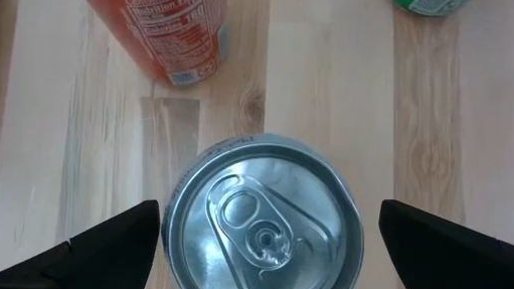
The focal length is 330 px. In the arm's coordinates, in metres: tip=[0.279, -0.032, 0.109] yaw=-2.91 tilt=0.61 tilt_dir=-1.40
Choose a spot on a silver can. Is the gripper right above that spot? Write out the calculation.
Silver can: pixel (262, 245)
Where the gripper would land: (270, 216)
Error right in the image ≈ -0.003 m
Error up in the image ≈ -0.010 m
Image right, in the arm's axes = (cos(yaw), sin(yaw)) = (cos(-2.91), sin(-2.91)) = (-0.973, -0.230)
Image up, in the arm's axes = (-sin(yaw), cos(yaw)) = (0.230, -0.973)
Move = error right * image right + error up * image up = -0.003 * (-0.973, -0.230) + (-0.010) * (0.230, -0.973) = (0.001, 0.010) m
Goal = tip + move = (0.279, -0.032) + (0.001, 0.010) = (0.280, -0.022) m
Distance to move = sqrt(0.001^2 + 0.010^2) = 0.010 m
Lined up (within 0.02 m)? 0.010 < 0.02, so yes
